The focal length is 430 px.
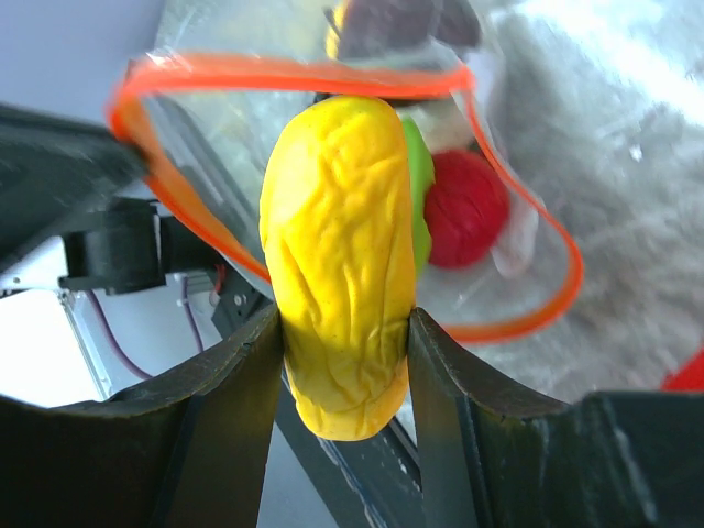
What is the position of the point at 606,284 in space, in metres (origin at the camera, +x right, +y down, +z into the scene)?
(0.141, 0.013, 0.246)

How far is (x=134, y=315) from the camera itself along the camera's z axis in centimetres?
67.3

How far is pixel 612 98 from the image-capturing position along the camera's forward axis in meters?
0.23

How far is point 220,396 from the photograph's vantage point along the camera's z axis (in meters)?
0.08

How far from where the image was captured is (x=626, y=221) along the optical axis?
0.24 m

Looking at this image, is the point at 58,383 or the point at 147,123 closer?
the point at 147,123

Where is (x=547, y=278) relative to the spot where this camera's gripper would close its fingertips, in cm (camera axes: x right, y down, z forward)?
(12.1, -0.8, 11.8)

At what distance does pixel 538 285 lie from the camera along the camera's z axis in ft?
0.89

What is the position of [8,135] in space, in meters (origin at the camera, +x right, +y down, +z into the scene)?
(-0.106, -0.038, 0.128)

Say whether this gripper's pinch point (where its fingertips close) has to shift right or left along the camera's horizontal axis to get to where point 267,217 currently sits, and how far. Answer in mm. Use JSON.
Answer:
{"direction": "left", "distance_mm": 21}

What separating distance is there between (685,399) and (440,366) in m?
0.06

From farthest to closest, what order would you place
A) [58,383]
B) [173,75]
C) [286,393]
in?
[58,383] → [286,393] → [173,75]

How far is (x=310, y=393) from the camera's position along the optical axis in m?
0.14

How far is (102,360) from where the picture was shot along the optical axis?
827mm

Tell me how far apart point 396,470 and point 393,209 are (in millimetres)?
309

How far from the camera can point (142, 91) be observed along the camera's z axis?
13.0cm

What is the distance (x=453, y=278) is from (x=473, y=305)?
2.3cm

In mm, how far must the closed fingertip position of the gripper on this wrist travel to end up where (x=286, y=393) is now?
320

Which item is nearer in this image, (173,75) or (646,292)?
(173,75)

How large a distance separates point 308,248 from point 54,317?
1.10 meters

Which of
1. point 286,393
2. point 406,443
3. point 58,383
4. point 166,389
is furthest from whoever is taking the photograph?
point 58,383

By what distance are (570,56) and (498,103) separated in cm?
4.6

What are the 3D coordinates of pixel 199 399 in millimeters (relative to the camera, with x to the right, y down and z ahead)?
(-27, 23, 72)

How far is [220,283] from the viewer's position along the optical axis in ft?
1.59

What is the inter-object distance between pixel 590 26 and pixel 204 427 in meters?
0.27

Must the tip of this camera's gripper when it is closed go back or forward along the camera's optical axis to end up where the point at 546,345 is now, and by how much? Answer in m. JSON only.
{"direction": "forward", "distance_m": 0.123}
